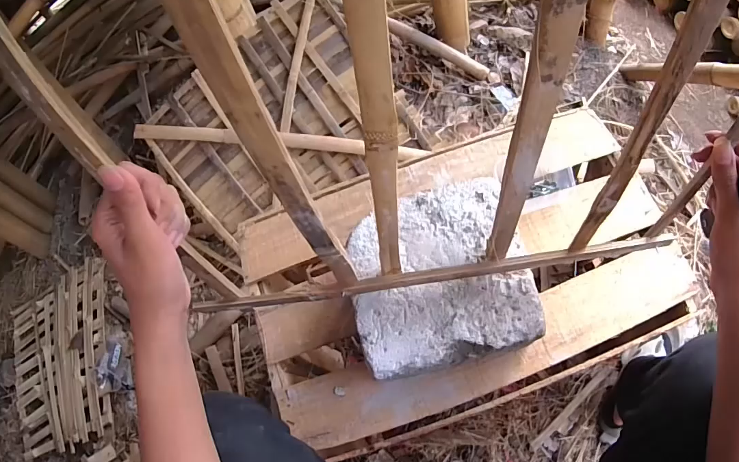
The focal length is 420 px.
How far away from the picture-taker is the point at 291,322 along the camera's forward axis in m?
0.546

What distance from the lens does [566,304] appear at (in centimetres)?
48.6

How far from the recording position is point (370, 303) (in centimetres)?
44.0

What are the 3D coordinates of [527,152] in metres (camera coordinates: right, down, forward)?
(0.094, -0.050, 0.241)

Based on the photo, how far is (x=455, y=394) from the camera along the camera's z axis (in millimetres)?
466

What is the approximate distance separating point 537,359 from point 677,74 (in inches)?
15.41

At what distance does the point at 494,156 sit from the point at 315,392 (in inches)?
16.05

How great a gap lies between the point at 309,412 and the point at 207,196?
0.626 meters

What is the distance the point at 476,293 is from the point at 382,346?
0.111 meters

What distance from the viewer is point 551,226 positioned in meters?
0.533

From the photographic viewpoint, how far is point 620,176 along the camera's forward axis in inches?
10.12

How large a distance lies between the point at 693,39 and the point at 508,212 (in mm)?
199

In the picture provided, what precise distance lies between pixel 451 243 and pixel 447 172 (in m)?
0.182

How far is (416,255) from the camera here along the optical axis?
451mm

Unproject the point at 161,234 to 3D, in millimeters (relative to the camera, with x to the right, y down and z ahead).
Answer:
(-137, -1, 252)

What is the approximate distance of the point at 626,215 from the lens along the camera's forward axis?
0.539 metres

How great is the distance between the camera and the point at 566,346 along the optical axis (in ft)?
1.531

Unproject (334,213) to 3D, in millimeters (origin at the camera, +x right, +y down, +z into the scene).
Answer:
(-51, -26, 612)
